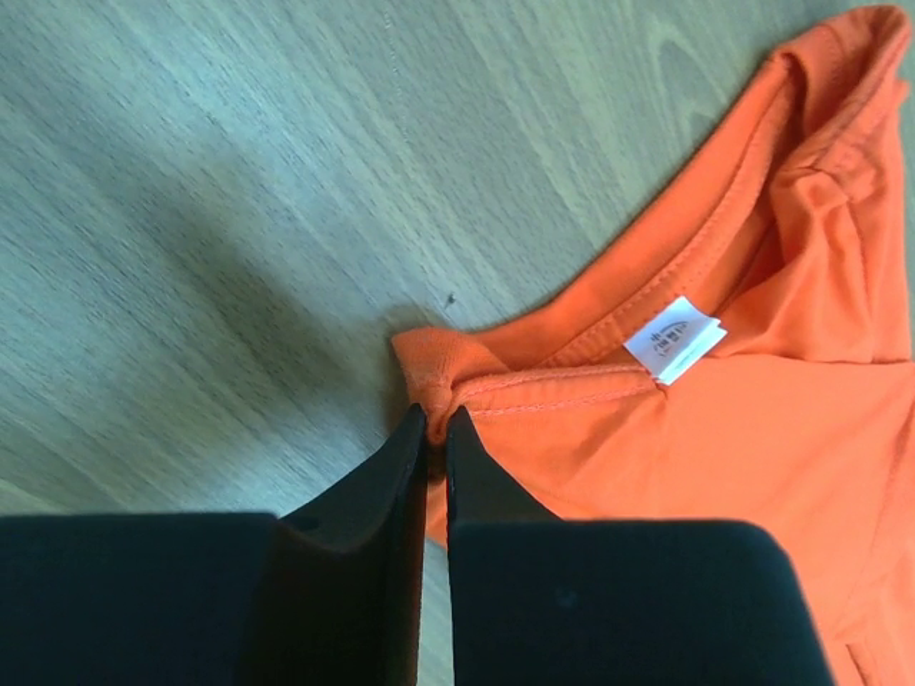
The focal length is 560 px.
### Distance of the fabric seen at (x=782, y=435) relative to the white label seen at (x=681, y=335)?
around 0.092 m

